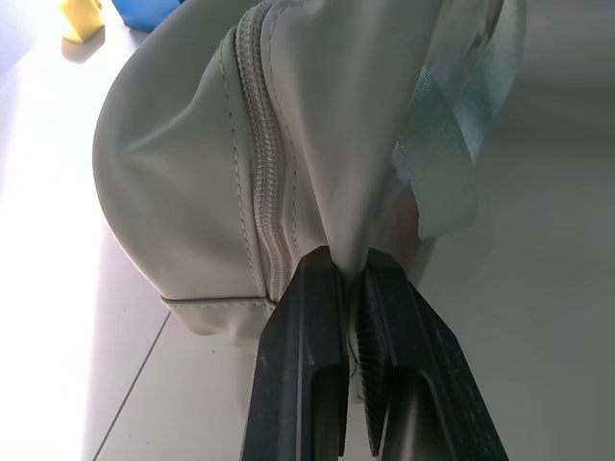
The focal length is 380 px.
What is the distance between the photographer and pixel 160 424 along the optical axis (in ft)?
0.645

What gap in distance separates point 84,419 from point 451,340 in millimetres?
222

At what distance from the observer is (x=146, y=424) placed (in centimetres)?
19.8

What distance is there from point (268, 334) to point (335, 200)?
3.3 cm

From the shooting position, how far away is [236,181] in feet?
0.335

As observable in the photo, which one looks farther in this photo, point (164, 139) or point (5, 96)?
point (5, 96)

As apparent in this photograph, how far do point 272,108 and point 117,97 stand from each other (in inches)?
2.03

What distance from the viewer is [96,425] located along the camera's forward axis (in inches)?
8.00

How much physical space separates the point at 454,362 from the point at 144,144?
0.092 metres

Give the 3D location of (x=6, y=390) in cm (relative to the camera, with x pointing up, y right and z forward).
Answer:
(-9.5, -18.1, 22.5)

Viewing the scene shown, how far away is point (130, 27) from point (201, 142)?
47.3 cm

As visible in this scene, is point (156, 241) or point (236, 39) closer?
point (236, 39)

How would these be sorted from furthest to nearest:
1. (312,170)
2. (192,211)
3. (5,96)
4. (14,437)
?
(5,96), (14,437), (192,211), (312,170)

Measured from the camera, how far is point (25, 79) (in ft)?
1.471

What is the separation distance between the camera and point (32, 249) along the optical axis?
11.31 inches

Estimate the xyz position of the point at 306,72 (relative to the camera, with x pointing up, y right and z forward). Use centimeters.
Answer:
(3.6, 0.0, 8.4)

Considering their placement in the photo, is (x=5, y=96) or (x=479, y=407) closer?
(x=479, y=407)

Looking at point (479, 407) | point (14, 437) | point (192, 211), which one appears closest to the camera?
point (479, 407)

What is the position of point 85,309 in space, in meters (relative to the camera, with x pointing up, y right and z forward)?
(-0.051, -0.146, 0.247)

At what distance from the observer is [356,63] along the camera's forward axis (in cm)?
8.2

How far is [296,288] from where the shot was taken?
0.074 m

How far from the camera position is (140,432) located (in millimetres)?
196

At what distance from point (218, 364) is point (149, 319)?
5.8cm
